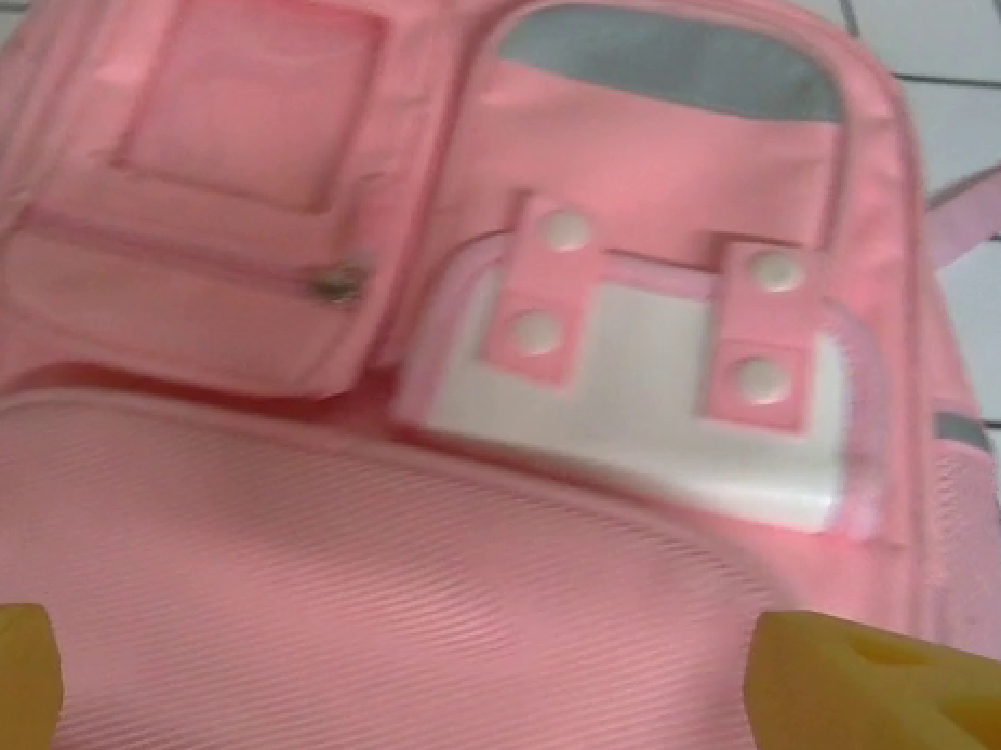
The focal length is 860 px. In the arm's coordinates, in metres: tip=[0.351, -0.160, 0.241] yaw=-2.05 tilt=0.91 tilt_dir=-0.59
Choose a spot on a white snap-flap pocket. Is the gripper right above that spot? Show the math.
White snap-flap pocket: pixel (632, 390)
Going straight down, the gripper lands at: (324, 700)
Gap right in the picture ≈ 0.075 m
Gap up in the picture ≈ 0.074 m
Picture right, in the arm's axes = (cos(yaw), sin(yaw)) = (cos(-2.05), sin(-2.05)) = (-0.461, -0.887)
Picture up, in the arm's axes = (-sin(yaw), cos(yaw)) = (0.887, -0.461)
Move = gap right × picture right + gap up × picture up = 0.075 × (-0.461, -0.887) + 0.074 × (0.887, -0.461) = (0.031, -0.101) m
Goal = tip + move = (0.351, -0.160) + (0.031, -0.101) = (0.382, -0.261) m
Distance to move = √(0.031² + (-0.101)²) = 0.106 m
Lined up (within 0.02 m)? 0.106 ≥ 0.02, so no
